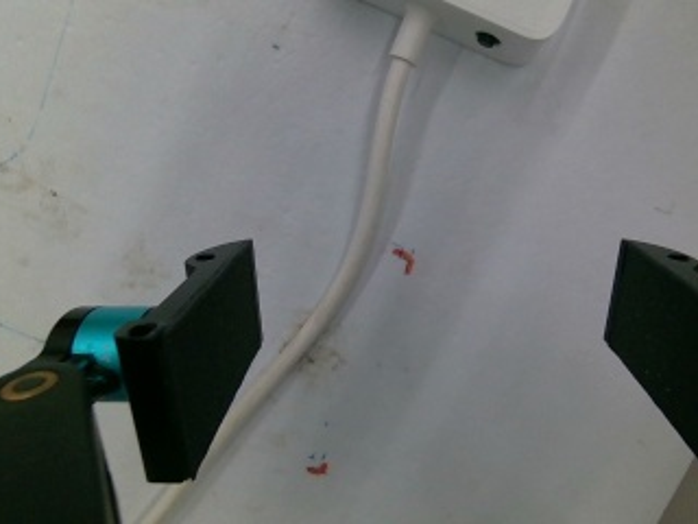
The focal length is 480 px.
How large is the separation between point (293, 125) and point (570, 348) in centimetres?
14.0

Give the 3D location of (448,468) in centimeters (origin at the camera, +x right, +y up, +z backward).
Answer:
(4.2, -8.7, -19.6)

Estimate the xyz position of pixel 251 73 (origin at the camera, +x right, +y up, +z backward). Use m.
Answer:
(-0.036, 0.071, -0.181)

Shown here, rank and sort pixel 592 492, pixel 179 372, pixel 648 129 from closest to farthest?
1. pixel 179 372
2. pixel 648 129
3. pixel 592 492

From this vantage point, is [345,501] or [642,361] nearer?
[642,361]

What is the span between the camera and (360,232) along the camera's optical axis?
182 millimetres

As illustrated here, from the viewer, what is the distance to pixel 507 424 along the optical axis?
19.1cm

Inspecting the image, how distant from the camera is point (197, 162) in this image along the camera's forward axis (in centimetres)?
18.8

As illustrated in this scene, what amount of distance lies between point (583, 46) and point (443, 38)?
52mm

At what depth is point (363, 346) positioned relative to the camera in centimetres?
19.2

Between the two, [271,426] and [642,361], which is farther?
[271,426]

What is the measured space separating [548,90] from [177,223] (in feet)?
0.496

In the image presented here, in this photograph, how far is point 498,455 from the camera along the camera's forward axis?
0.633ft

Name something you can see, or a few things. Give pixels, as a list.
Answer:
- cord (367,219)

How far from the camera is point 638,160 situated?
170 mm

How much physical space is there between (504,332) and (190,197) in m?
0.135

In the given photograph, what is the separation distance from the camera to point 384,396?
0.194 metres

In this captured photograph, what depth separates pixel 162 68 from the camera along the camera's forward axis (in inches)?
7.26
